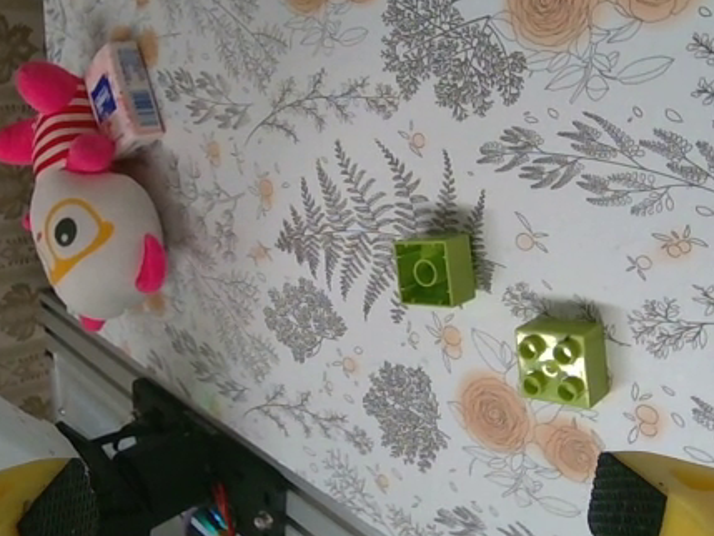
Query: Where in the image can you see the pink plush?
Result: (90, 222)
